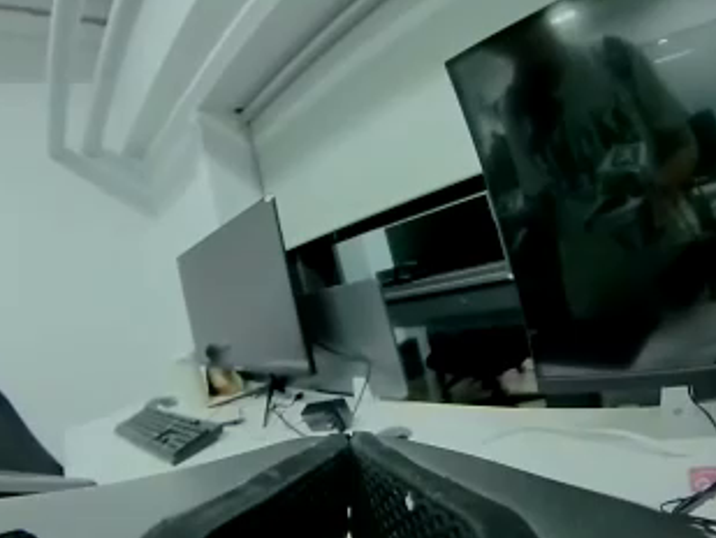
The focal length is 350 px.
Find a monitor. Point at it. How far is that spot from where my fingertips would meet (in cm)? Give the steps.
Where the fingertips would meet: at (327, 432), depth ≈ 10.7 cm
Monitor: at (232, 274), depth ≈ 79.6 cm
Forward = object depth - fingertip depth = 79.6 - 10.7 = 68.9 cm
Right of the fingertips ≈ -26.8 cm
Down from the fingertips ≈ -3.7 cm
Straight-line distance = √(forward² + right² + down²) = √(68.9² + (-26.8)² + (-3.7)²) = 74.0 cm
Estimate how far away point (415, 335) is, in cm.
102.1
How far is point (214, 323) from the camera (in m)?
0.920
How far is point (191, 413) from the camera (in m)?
0.906
